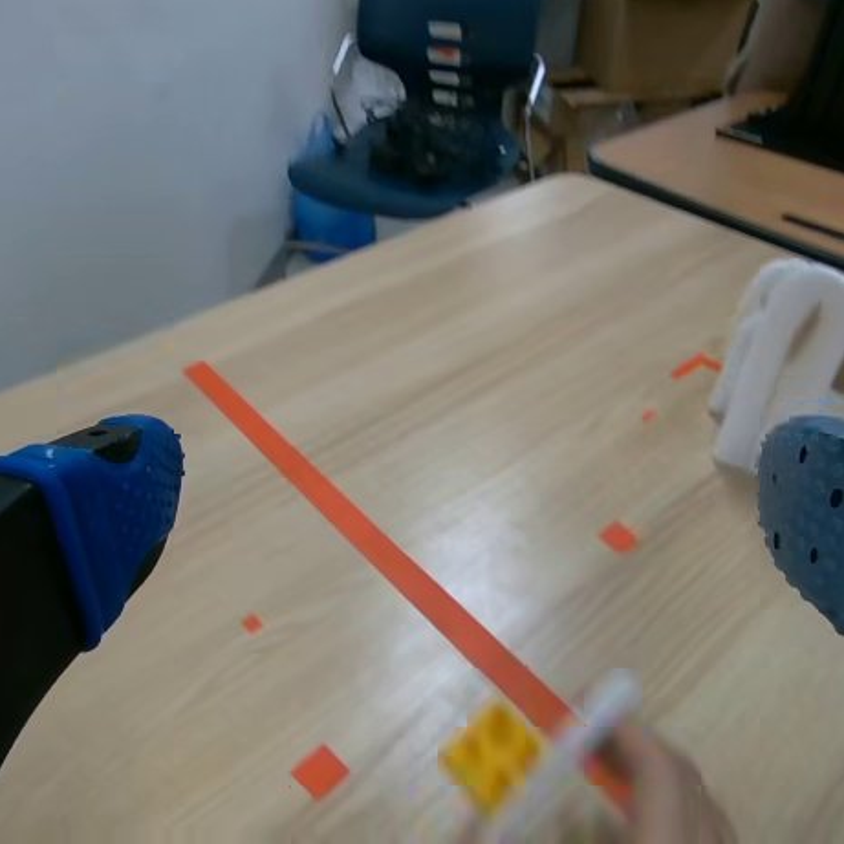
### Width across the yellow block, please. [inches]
Roughly 1.6 in.

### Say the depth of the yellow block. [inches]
Roughly 13.0 in.

